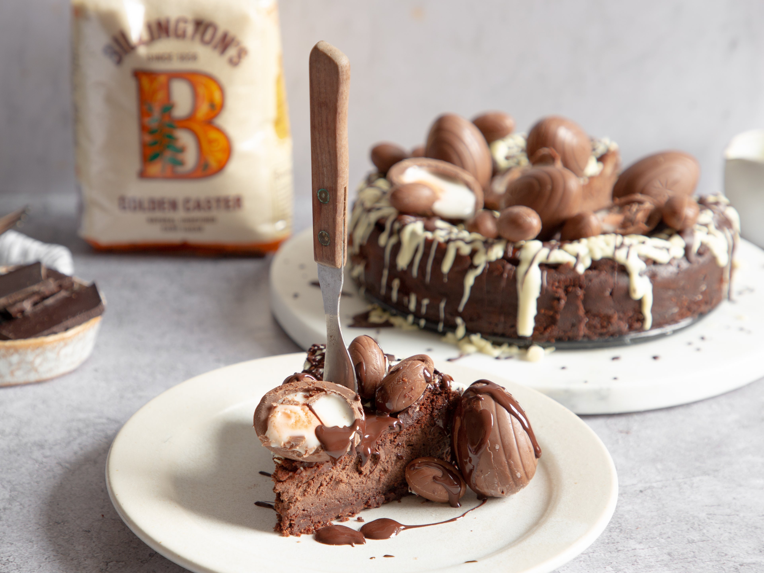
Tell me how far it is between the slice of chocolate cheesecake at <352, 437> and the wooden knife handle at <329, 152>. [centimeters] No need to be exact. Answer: 12 cm
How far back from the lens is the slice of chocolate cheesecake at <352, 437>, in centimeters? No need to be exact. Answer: It's roughly 49 cm from the lens.
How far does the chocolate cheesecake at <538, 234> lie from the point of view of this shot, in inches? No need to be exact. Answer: 27 in, roughly.
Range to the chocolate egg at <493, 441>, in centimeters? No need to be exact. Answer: 50 cm or so.
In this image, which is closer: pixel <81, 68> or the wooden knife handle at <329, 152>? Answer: Pretty sure it's the wooden knife handle at <329, 152>.
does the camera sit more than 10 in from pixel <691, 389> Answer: yep
